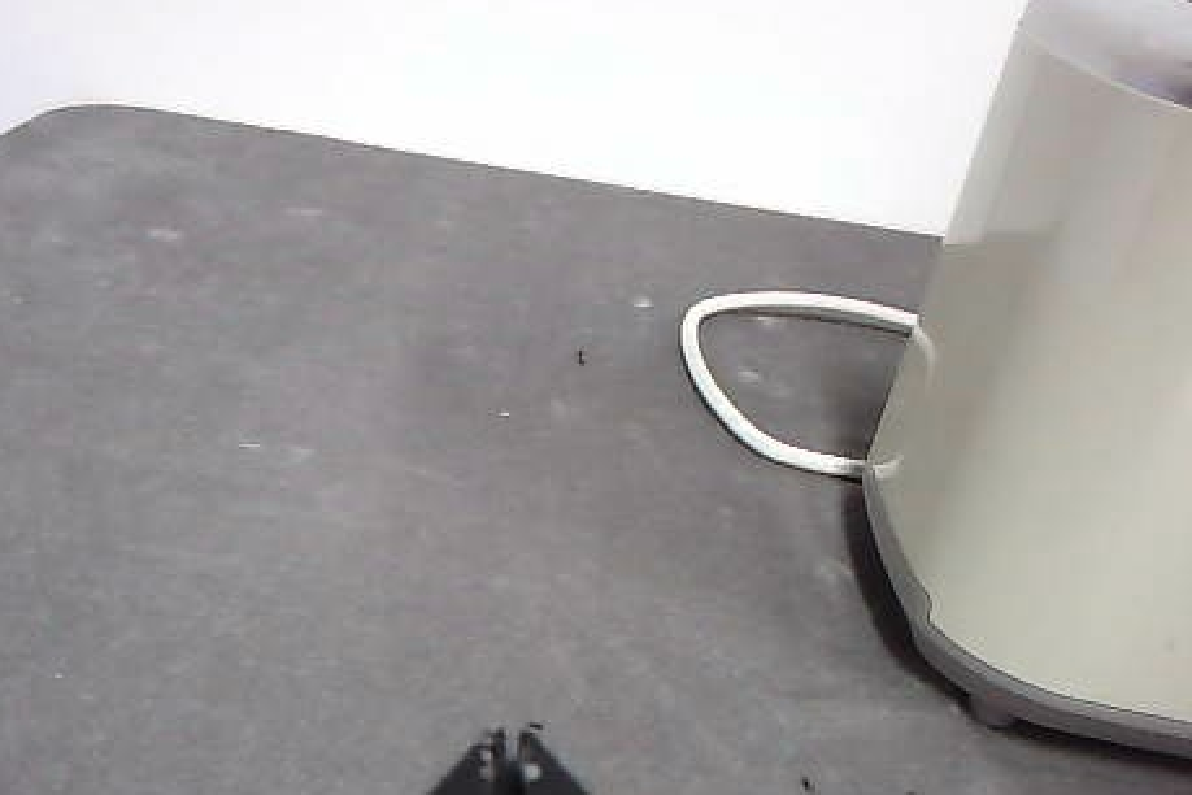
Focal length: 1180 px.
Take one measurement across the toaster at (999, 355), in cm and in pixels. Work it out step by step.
True size: about 18.2 cm
Edges: (999, 84), (999, 726)
Apparent size = 726 - 84 = 642 px
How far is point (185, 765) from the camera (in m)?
0.28
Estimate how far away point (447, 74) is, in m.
0.72
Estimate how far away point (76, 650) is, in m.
0.31
